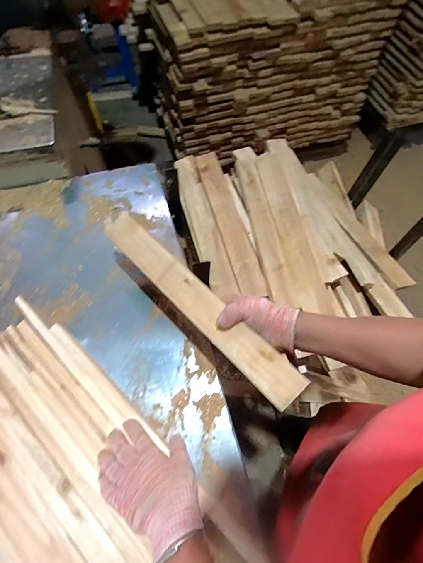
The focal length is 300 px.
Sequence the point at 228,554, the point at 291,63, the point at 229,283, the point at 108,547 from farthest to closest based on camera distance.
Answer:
the point at 291,63
the point at 229,283
the point at 228,554
the point at 108,547

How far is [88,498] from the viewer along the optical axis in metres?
0.443

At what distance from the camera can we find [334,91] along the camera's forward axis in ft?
5.381

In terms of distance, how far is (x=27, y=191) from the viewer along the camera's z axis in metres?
0.827

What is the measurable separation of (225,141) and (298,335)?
1.440 meters

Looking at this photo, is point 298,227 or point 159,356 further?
point 298,227

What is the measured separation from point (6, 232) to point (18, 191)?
0.149m

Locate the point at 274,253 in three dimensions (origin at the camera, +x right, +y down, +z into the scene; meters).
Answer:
(0.152, -0.069, 0.718)

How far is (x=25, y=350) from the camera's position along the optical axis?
1.793ft

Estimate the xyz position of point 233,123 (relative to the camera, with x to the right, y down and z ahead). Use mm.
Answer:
(114, -830, 1563)

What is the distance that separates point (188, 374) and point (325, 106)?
5.887 feet

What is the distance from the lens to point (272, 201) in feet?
2.574

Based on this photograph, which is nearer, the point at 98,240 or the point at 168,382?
the point at 168,382

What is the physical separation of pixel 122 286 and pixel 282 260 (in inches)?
14.89

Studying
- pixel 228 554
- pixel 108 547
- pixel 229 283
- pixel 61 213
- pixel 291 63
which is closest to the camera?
pixel 108 547

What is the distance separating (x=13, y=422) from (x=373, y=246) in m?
0.983

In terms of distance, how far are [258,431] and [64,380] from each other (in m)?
0.929

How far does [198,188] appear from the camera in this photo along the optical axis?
0.826 meters

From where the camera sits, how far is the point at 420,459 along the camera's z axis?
203 millimetres

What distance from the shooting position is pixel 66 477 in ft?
1.491

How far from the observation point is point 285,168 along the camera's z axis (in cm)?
86.0

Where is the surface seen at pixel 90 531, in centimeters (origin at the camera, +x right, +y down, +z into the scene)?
(-17.3, 35.9, 42.7)
